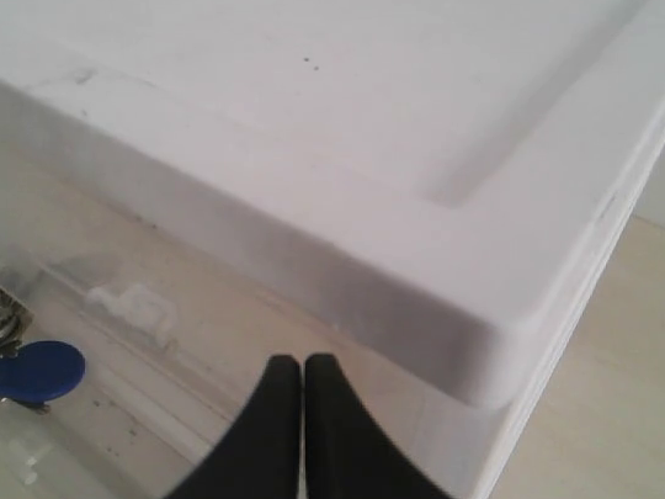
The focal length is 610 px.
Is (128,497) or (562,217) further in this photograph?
(128,497)

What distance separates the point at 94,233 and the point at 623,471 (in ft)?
0.970

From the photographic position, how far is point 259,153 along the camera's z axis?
4.36 inches

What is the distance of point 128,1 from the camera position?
0.173 m

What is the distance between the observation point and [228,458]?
0.079 metres

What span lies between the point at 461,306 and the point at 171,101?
7.6 centimetres

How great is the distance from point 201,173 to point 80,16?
87 millimetres

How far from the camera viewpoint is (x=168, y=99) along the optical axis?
12.6cm

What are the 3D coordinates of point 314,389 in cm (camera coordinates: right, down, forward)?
(-0.3, 2.3, 9.9)

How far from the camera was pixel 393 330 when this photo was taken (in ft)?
0.305

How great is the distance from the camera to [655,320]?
0.415 meters

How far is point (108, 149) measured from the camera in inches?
4.59

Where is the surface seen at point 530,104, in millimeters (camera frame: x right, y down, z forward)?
(45, -33, 140)

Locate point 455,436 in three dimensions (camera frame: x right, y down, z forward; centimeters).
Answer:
(2.2, 3.3, 11.1)

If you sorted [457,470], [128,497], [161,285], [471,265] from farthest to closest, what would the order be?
[128,497]
[161,285]
[457,470]
[471,265]

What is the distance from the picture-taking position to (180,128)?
0.117 m

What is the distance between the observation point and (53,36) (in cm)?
15.0

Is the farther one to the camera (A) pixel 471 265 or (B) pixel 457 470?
(B) pixel 457 470

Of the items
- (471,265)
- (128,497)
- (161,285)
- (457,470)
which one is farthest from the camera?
(128,497)

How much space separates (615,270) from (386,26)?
0.345m

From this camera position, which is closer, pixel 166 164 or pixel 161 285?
pixel 166 164

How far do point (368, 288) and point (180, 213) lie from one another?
4.2 centimetres

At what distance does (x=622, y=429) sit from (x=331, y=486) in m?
0.326
